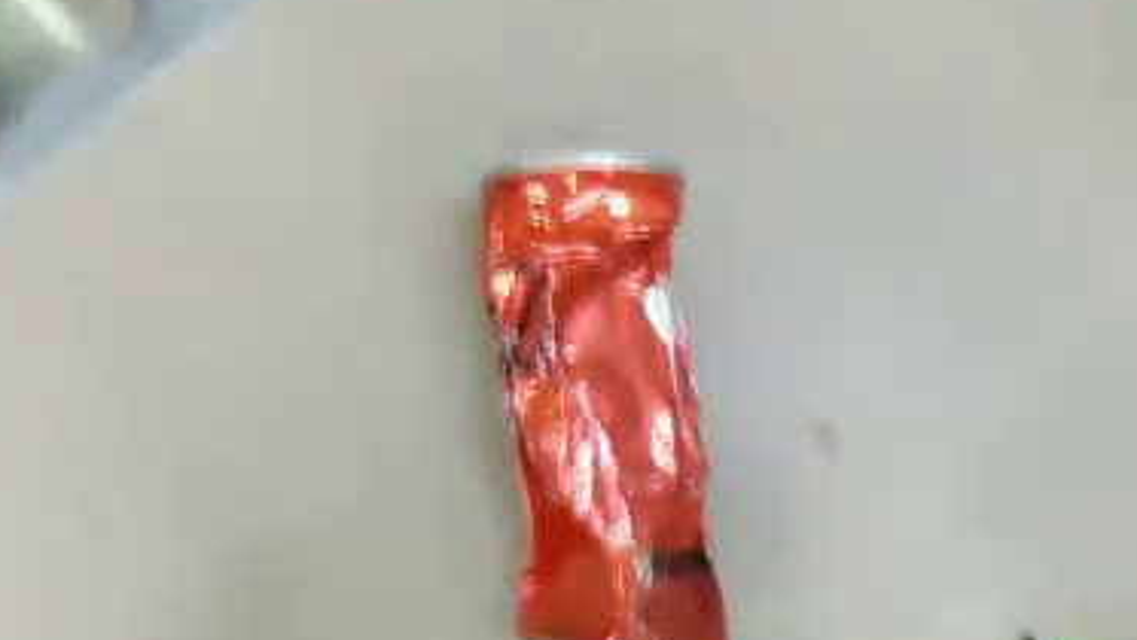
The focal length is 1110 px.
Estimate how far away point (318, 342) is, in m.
0.278
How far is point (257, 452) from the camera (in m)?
0.276
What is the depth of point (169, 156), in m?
0.273
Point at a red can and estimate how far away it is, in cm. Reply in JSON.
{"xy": [577, 233], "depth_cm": 24.3}
